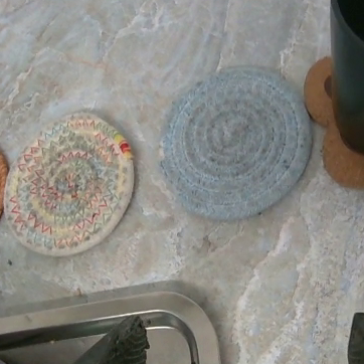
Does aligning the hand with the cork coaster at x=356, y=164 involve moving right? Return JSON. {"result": true}
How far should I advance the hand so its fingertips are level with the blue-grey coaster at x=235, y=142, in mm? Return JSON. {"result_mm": 178}
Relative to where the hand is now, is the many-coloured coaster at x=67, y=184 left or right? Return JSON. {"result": "left"}
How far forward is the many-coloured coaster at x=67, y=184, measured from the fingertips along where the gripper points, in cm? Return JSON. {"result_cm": 18.3}
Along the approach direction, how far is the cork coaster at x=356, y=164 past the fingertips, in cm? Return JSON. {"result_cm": 15.2}
